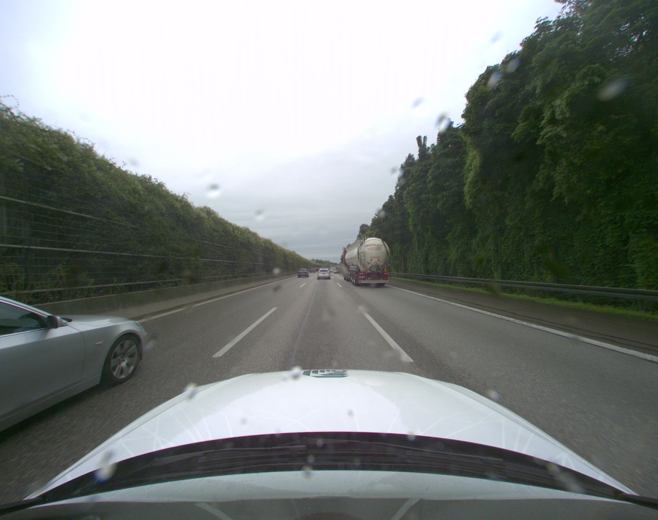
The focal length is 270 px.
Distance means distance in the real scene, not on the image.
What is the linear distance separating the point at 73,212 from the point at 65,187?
29.3 inches

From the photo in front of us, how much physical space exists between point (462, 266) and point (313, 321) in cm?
1738

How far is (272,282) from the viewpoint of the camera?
2873 cm

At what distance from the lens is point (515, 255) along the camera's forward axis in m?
16.0

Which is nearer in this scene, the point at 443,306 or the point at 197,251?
the point at 443,306

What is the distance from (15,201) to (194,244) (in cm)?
779

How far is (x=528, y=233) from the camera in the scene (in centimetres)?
1439

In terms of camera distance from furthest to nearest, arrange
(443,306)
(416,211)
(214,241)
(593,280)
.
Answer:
(416,211), (214,241), (593,280), (443,306)

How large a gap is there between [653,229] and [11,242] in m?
18.3

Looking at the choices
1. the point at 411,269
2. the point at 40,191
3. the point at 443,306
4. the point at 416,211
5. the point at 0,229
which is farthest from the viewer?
the point at 411,269

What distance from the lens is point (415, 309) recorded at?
9.80 meters

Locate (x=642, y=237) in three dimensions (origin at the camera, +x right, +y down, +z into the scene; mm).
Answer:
(10474, -734, 9463)

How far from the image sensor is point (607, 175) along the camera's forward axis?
9.76 m

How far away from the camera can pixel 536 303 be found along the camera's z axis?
11.2 meters

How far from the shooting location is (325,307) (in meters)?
10.5

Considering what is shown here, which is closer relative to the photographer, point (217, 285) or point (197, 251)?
point (197, 251)

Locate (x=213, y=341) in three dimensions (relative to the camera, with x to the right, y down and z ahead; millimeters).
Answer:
(-2443, 1699, 5626)

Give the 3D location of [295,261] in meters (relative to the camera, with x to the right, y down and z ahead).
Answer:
(-7.45, 0.43, 59.09)

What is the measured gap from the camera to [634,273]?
1018cm

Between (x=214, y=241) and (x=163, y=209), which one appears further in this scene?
(x=214, y=241)

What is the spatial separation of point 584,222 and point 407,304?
8578 mm

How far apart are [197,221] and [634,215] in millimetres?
17241

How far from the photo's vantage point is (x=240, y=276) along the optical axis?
65.6 ft
